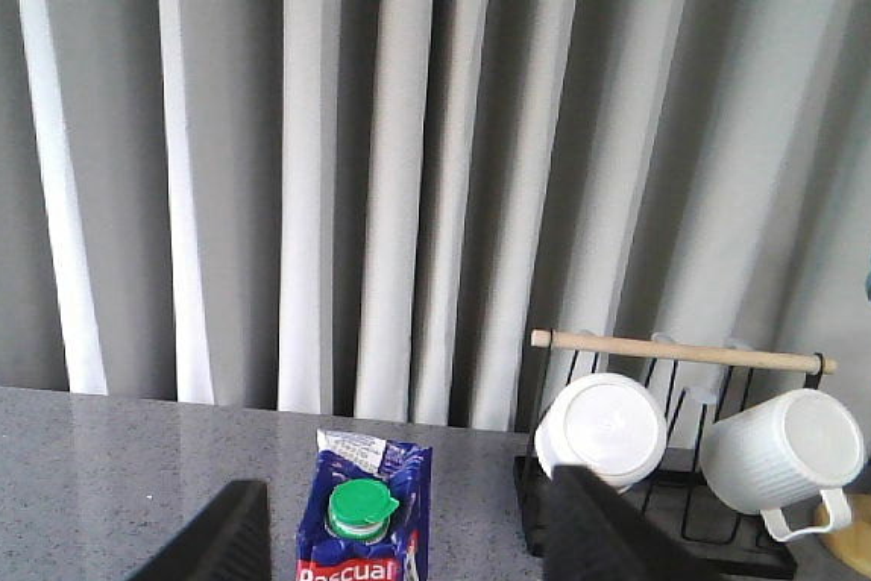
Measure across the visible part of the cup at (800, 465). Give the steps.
Actual size ≈ 11.5 cm
Edge pixels: (721, 499), (862, 440)
Apparent size = √((862 - 721)² + (499 - 440)²) = 153 px
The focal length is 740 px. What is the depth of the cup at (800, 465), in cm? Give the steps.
Depth = focal length × actual size / apparent size = 740 × 11.5 / 153 = 55.6 cm
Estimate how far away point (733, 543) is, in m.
0.650
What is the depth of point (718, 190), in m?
0.680
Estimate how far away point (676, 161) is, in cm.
70.1
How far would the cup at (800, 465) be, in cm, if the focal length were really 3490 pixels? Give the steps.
Depth = focal length × actual size / apparent size = 3490 × 11.5 / 153 = 262.3 cm
